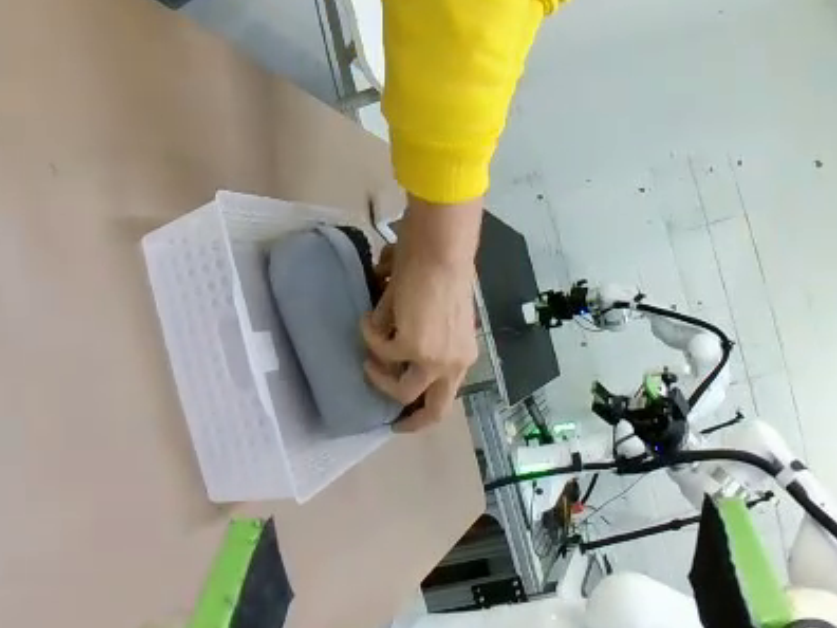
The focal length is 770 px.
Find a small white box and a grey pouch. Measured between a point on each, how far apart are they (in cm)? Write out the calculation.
Small white box: at (258, 440), depth ≈ 49.4 cm
Grey pouch: at (320, 269), depth ≈ 65.7 cm
Gap in the image plane ≈ 12.0 cm
Depth gap = 65.7 - 49.4 = 16.3 cm
Straight-line distance = sqrt(gap in the image plane^2 + depth gap^2) = sqrt(12.0^2 + 16.3^2) = 20.2 cm
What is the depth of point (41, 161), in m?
0.43
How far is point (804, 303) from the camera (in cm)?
323.2
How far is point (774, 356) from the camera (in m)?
3.27
